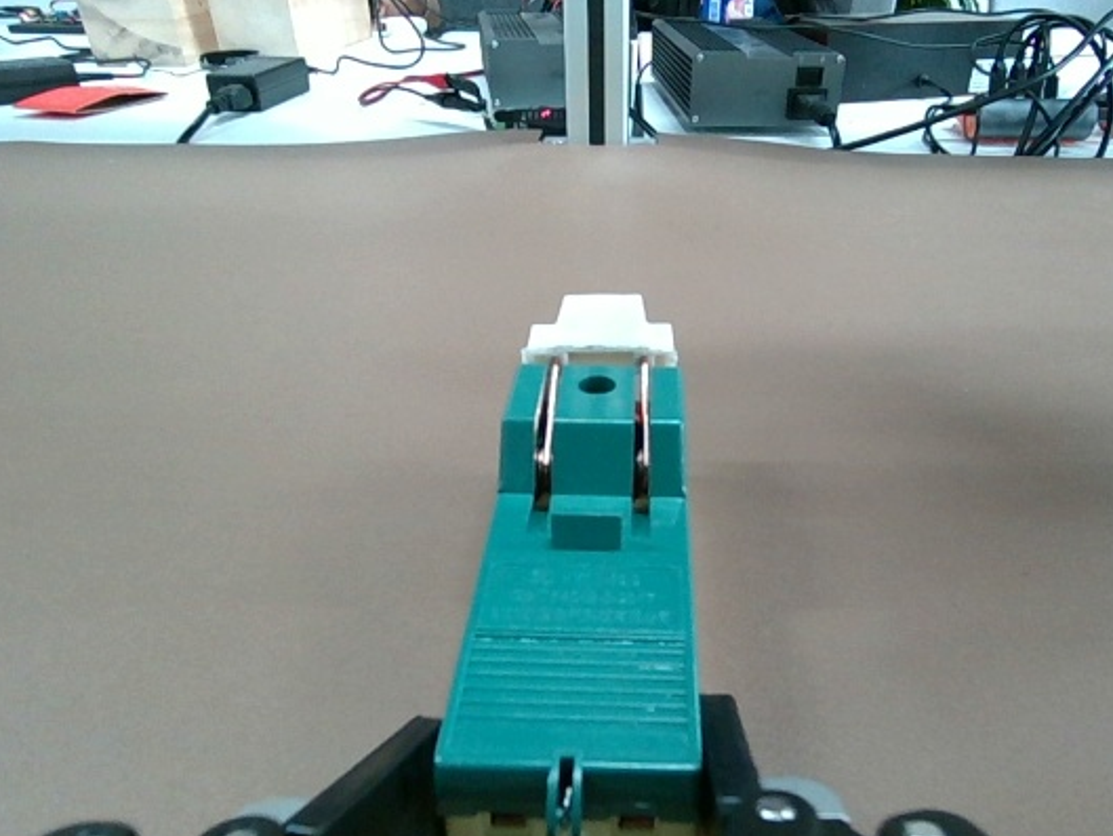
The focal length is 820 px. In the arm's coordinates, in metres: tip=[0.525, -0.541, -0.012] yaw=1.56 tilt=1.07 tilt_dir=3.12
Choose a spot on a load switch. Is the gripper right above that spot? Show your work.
Load switch: at (583, 626)
Where the gripper would land: (569, 743)
Offset right in the picture ≈ 0.003 m
Offset up in the picture ≈ 0.001 m
Picture right, in the arm's axes = (cos(yaw), sin(yaw)) = (cos(1.56), sin(1.56)) = (0.011, 1.000)
Picture up, in the arm's axes = (-sin(yaw), cos(yaw)) = (-1.000, 0.011)
Move = offset right × picture right + offset up × picture up = 0.003 × (0.011, 1.000) + 0.001 × (-1.000, 0.011) = (-0.001, 0.003) m
New position = tip + move = (0.525, -0.541) + (-0.001, 0.003) = (0.524, -0.538) m
Length of the move = √((-0.001)² + 0.003²) = 0.003 m
Lined up (within 0.02 m)? 0.003 < 0.02, so yes
